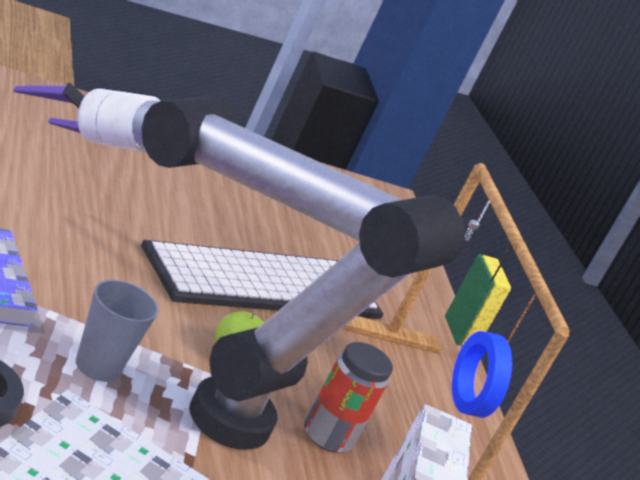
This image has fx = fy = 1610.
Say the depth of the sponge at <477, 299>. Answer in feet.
Roughly 7.1 ft from the viewpoint.
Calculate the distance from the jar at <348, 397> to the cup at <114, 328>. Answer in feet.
Approximately 1.0 ft.
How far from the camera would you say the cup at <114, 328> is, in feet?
The cup at <114, 328> sits about 6.4 ft away.
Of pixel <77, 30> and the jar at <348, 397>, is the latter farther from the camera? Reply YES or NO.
NO.
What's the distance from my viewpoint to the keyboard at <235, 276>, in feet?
The keyboard at <235, 276> sits about 7.6 ft away.
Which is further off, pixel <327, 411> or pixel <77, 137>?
Pixel <77, 137> is more distant.
